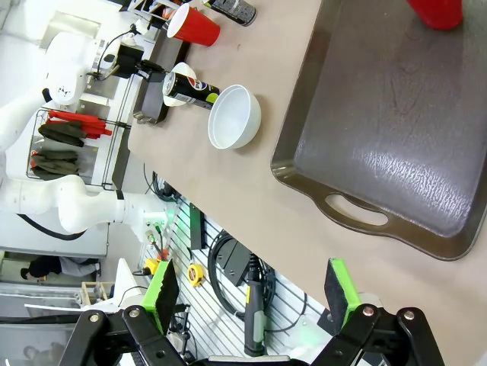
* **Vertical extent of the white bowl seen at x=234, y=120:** 0.048 m
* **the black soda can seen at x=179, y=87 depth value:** 0.505 m
